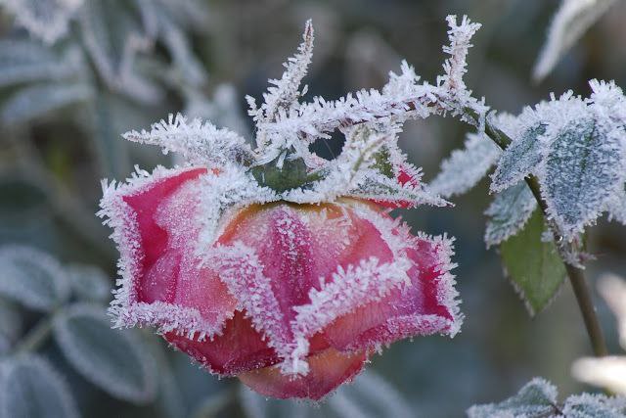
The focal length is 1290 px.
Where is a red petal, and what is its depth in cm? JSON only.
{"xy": [163, 255], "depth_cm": 22.4}
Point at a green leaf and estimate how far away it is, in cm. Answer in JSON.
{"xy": [582, 172], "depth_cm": 22.2}
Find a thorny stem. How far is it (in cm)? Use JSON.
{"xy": [570, 269], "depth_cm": 24.5}
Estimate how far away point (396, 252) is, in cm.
21.8
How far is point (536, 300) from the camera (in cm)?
26.3
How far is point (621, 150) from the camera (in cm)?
22.2
